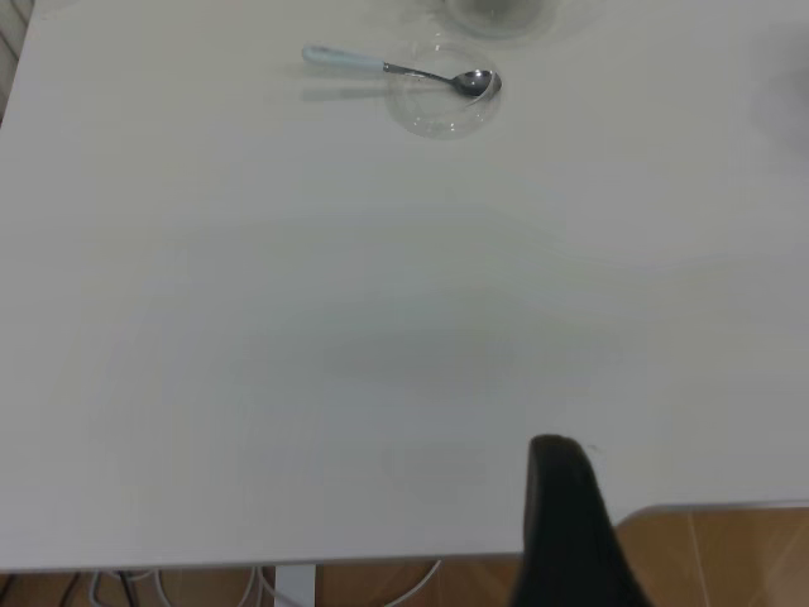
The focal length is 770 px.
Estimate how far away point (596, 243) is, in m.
0.528
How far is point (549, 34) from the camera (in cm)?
61.2
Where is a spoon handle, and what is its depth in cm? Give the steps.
Pixel: (321, 56)
Endpoints: (302, 52), (383, 65)
Span in pixels = √((383 - 302)² + (65 - 52)²) = 82 px
Physical span ≈ 6.3 cm
Distance = focal length × physical span / span in pixels = 770 × 6.3 / 82 = 59.2 cm
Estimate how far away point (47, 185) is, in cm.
55.9
